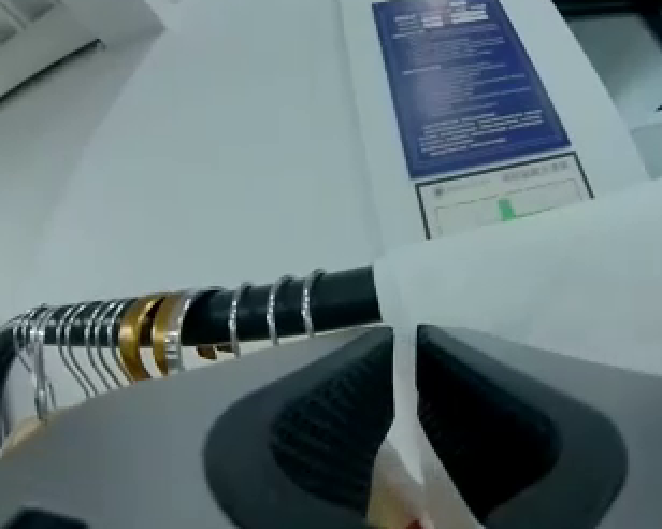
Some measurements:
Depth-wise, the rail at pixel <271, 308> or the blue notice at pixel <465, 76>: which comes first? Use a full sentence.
In this photo, of the rail at pixel <271, 308> and the blue notice at pixel <465, 76>, the one closer to the camera is the rail.
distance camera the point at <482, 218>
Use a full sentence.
The distance between the lens and the point at <482, 218> is 47.7 centimeters.
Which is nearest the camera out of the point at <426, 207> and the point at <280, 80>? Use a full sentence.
Of the point at <280, 80> and the point at <426, 207>, the one nearer the lens is the point at <426, 207>.
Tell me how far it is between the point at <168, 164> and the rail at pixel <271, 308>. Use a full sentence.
From the point at <168, 164> to the rail at pixel <271, 308> it is 66.4 centimeters.
